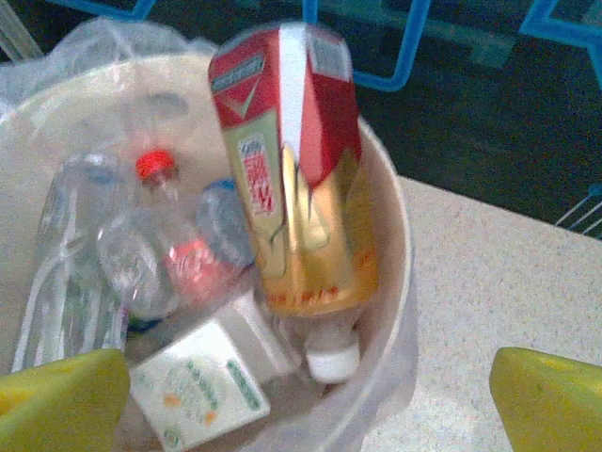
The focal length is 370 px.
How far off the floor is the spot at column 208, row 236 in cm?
27.6 centimetres
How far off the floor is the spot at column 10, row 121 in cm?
29.7 centimetres
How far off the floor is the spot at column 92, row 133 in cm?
26.0 centimetres
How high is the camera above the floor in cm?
45.9 centimetres
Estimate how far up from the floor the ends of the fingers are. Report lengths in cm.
36.1 centimetres
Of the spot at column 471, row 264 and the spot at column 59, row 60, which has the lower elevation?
the spot at column 471, row 264
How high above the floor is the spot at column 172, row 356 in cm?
23.1 centimetres
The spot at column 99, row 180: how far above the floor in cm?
24.7 centimetres
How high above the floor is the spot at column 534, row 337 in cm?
0.0 centimetres
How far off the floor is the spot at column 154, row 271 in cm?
28.3 centimetres
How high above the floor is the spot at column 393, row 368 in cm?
29.2 centimetres
